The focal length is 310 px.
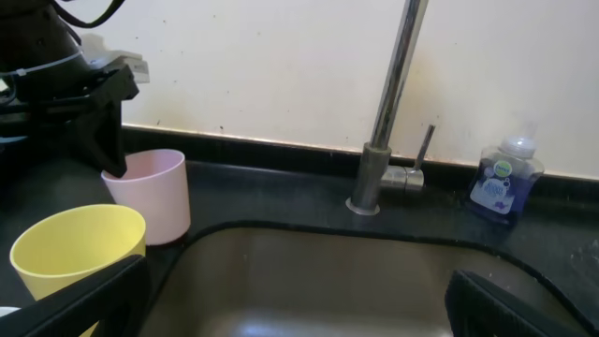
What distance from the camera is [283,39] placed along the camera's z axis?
1.320ft

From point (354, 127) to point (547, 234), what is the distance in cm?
28.5

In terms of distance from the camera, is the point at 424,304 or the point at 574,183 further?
the point at 574,183

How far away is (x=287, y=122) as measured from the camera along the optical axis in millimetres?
448

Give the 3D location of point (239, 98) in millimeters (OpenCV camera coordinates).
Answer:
(-86, -104, 434)

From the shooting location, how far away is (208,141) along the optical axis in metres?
0.443

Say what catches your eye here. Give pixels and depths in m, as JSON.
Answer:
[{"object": "pale wall", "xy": [262, 65], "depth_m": 0.415}, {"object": "tall tap", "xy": [387, 111], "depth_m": 0.342}, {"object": "blue soap bottle", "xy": [506, 178], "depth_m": 0.385}]

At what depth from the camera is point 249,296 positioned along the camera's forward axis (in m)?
0.311

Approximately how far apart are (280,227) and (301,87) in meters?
0.198

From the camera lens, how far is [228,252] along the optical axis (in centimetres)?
33.2

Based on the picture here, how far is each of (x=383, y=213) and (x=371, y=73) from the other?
192 mm

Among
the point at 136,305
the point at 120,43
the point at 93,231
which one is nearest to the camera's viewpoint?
the point at 136,305

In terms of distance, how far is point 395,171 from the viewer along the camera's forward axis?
1.238ft

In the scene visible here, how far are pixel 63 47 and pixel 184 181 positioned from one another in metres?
0.141

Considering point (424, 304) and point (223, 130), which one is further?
point (223, 130)

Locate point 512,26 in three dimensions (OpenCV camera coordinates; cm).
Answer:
(27.9, -19.1, 39.8)

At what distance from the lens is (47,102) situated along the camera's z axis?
9.06 inches

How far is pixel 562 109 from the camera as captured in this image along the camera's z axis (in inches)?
17.38
